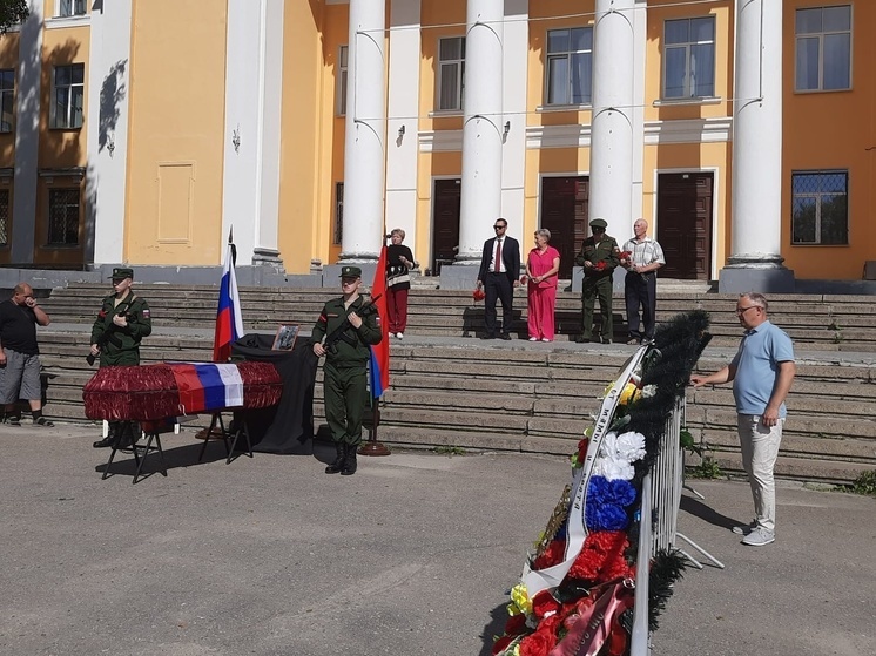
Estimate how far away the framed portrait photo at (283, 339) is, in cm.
978.1
